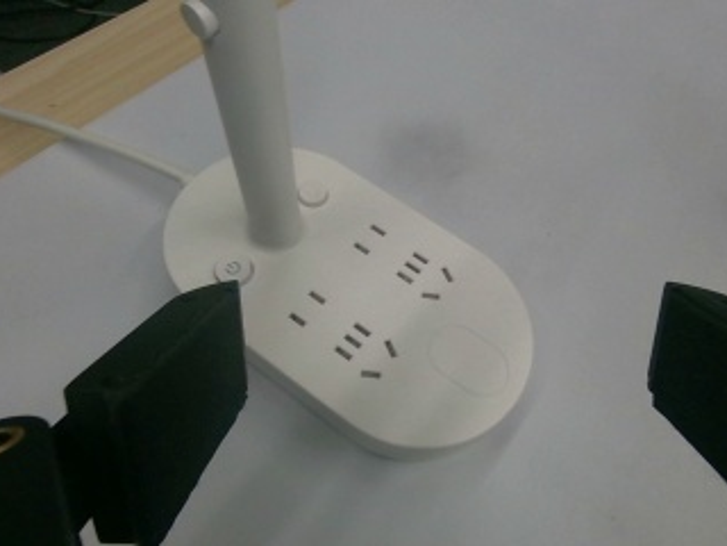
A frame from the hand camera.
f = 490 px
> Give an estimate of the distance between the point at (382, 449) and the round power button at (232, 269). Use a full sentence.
The Euclidean distance from the point at (382, 449) to the round power button at (232, 269) measures 10 cm.
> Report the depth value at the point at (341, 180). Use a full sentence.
From where the picture was taken, the point at (341, 180) is about 24 cm away.
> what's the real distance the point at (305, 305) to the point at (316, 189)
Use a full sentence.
A string stretched from the point at (305, 305) to the point at (316, 189) would measure 6 cm.
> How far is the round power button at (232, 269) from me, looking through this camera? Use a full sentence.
The camera sees the round power button at (232, 269) at a depth of 22 cm.
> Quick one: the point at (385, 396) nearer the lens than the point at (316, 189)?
Yes.
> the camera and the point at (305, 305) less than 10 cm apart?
No.
